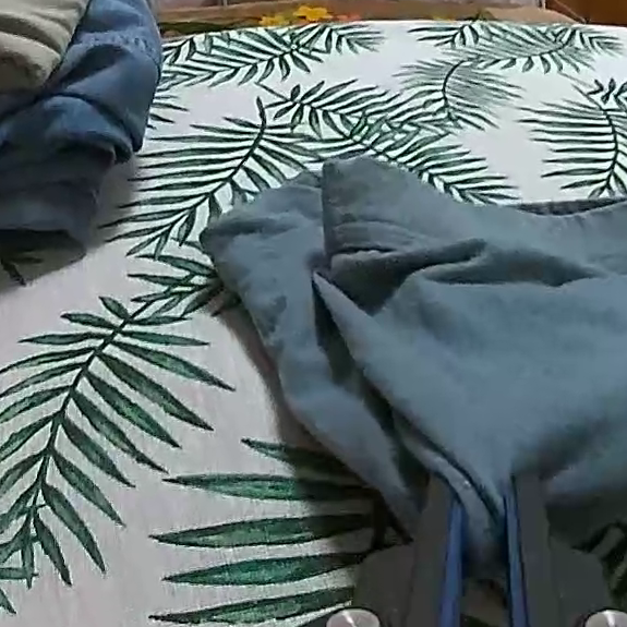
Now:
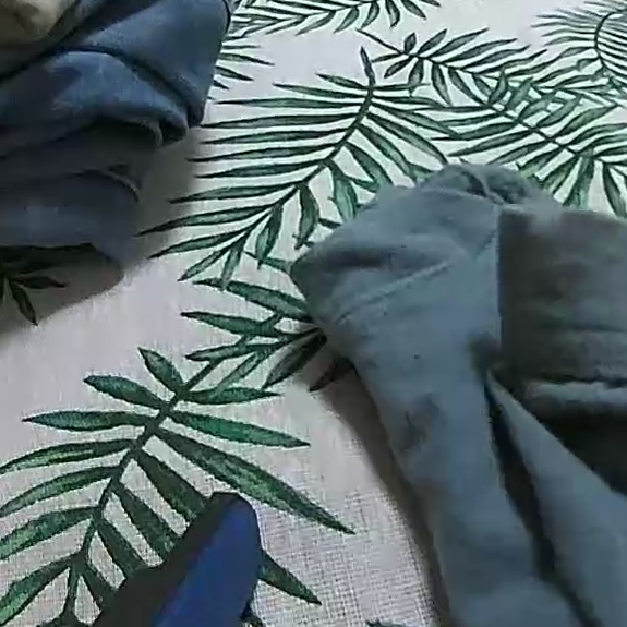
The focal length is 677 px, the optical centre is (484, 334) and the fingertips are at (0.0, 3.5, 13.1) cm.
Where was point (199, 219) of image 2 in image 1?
[137, 218]
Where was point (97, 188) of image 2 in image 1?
[70, 192]
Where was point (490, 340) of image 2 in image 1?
[317, 253]
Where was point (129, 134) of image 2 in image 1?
[94, 155]
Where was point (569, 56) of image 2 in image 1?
[419, 98]
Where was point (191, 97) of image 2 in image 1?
[134, 131]
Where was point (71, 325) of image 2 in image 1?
[50, 285]
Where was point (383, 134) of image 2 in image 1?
[269, 160]
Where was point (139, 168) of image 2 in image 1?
[97, 182]
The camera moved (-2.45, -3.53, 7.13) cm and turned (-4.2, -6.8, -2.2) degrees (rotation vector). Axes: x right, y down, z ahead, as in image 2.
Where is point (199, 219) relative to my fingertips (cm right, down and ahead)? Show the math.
In image 1: (137, 218)
Lens distortion: too large to triangulate
Depth ≈ 17.1 cm
Right of the camera ≈ -7.8 cm
Down from the camera ≈ -3.1 cm
Offset = (right, down, depth) - fingertips = (-7.8, -3.1, 17.1) - (0.0, 3.5, 13.1) = (-7.8, -6.6, 4.0) cm
Between the fingers? no
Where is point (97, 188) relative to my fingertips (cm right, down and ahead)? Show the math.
In image 1: (70, 192)
Lens distortion: too large to triangulate
Depth ≈ 14.3 cm
Right of the camera ≈ -9.5 cm
Down from the camera ≈ -3.6 cm
Offset = (right, down, depth) - fingertips = (-9.5, -3.6, 14.3) - (0.0, 3.5, 13.1) = (-9.5, -7.1, 1.2) cm
Between the fingers? no
